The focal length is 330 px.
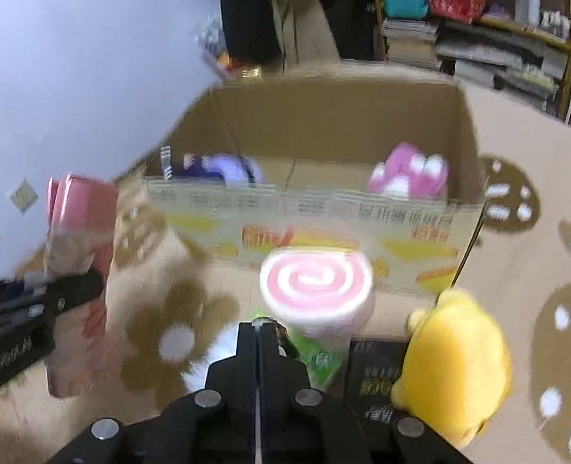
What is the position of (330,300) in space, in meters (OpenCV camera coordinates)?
(0.029, 0.044, 0.209)

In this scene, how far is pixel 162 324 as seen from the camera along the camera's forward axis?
273 millimetres

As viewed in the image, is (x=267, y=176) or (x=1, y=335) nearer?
(x=1, y=335)

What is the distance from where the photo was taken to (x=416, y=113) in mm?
270

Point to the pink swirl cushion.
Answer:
(317,287)

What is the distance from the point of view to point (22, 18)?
0.600 meters

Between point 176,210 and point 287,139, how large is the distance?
0.503 ft

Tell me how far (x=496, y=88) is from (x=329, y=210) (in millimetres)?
1103

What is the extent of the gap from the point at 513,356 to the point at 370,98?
247mm

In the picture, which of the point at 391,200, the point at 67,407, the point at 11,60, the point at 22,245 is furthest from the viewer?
the point at 22,245

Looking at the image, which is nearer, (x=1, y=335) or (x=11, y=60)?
(x=1, y=335)

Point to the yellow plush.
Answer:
[453, 364]

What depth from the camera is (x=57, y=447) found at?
0.655ft

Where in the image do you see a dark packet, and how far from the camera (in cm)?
[373, 377], 19.7 cm

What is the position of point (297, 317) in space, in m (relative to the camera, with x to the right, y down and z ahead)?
(0.008, 0.055, 0.209)

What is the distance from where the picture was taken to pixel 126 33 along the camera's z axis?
89.3cm

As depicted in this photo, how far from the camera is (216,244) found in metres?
0.279

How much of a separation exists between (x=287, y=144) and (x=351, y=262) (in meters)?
0.178

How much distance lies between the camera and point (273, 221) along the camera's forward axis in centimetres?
22.5

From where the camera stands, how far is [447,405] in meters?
0.155
